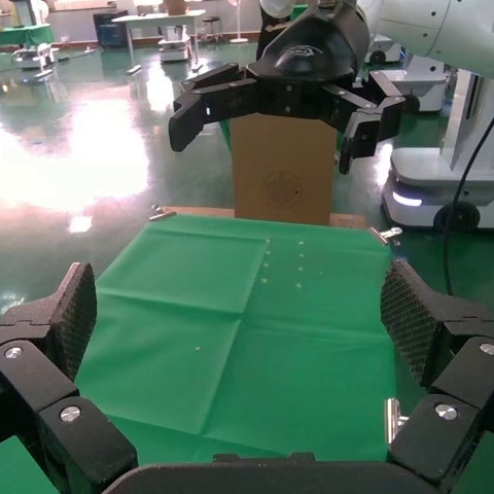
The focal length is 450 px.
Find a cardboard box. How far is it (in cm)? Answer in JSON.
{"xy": [283, 170], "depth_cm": 159.8}
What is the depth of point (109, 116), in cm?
401.7
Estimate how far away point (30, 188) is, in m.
2.851
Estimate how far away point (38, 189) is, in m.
2.834
